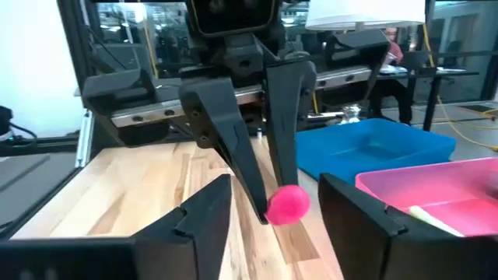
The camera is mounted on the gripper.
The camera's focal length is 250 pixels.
the pink rectangular plastic tray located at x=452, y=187 lateral position vs fingertips - Right by 29 cm.
Camera frame vertical offset sign from the tool axis for the pink rectangular plastic tray - Down.
gripper advance to level with the pink rectangular plastic tray - 24 cm.
